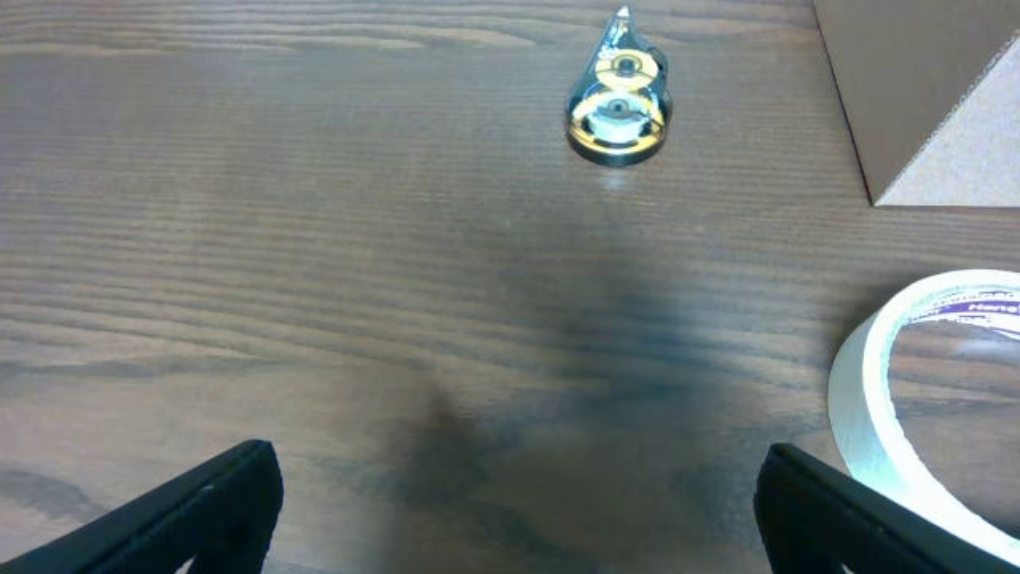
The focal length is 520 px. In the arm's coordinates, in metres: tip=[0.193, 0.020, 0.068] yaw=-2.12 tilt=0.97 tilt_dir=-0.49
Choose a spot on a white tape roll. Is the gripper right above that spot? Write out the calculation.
White tape roll: at (972, 297)
Spot straight below the gripper: (533, 515)
Gap right in the image ≈ 0.145 m
Gap up in the image ≈ 0.063 m
Image right, in the arm's axes = (cos(yaw), sin(yaw)) = (cos(-2.12), sin(-2.12)) = (-0.522, -0.853)
Image up, in the arm's axes = (-sin(yaw), cos(yaw)) = (0.853, -0.522)
Move = gap right · image right + gap up · image up = 0.145 · (-0.522, -0.853) + 0.063 · (0.853, -0.522) = (-0.022, -0.157) m
Goal = tip + move = (0.193, 0.020) + (-0.022, -0.157) = (0.171, -0.137) m
Length of the move = √((-0.022)² + (-0.157)²) = 0.159 m
Lined up (within 0.02 m)? 0.159 ≥ 0.02, so no
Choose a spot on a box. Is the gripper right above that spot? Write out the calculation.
Box: at (921, 53)
Spot straight below the gripper: (533, 515)
Gap right in the image ≈ 0.135 m
Gap up in the image ≈ 0.136 m
Image right, in the arm's axes = (cos(yaw), sin(yaw)) = (cos(-2.12), sin(-2.12)) = (-0.522, -0.853)
Image up, in the arm's axes = (-sin(yaw), cos(yaw)) = (0.853, -0.522)
Move = gap right · image right + gap up · image up = 0.135 · (-0.522, -0.853) + 0.136 · (0.853, -0.522) = (0.046, -0.186) m
Goal = tip + move = (0.193, 0.020) + (0.046, -0.186) = (0.239, -0.166) m
Length of the move = √(0.046² + (-0.186)²) = 0.192 m
Lined up (within 0.02 m)? 0.192 ≥ 0.02, so no
